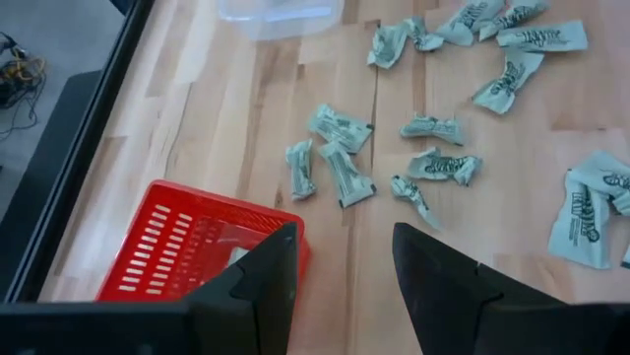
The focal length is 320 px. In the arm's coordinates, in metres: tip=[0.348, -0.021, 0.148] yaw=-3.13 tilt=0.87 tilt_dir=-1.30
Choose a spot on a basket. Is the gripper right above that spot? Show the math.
Basket: pixel (197, 246)
Where the gripper would land: (389, 293)
Gap right in the picture ~ -0.171 m
Gap up in the picture ~ 0.049 m
Picture right, in the arm's axes = (cos(yaw), sin(yaw)) = (cos(-3.13), sin(-3.13)) = (-1.000, -0.012)
Picture up, in the arm's axes = (-sin(yaw), cos(yaw)) = (0.012, -1.000)
Move = gap right * picture right + gap up * picture up = -0.171 * (-1.000, -0.012) + 0.049 * (0.012, -1.000) = (0.172, -0.047) m
Goal = tip + move = (0.348, -0.021) + (0.172, -0.047) = (0.520, -0.068) m
Distance to move = sqrt(0.172**2 + (-0.047)**2) = 0.178 m
Lined up (within 0.02 m)? 0.178 >= 0.02, so no
